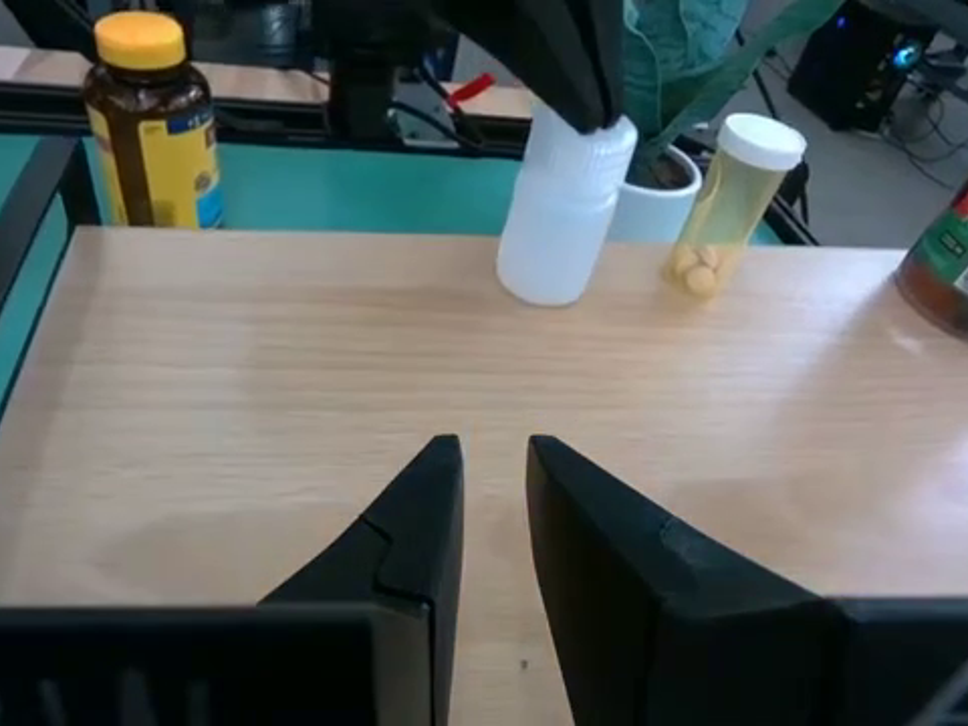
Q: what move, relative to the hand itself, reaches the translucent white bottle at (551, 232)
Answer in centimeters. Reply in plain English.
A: The hand-frame displacement from the fingertips to the translucent white bottle at (551, 232) is 2.2 centimetres right, 2.0 centimetres up and 11.3 centimetres forward.
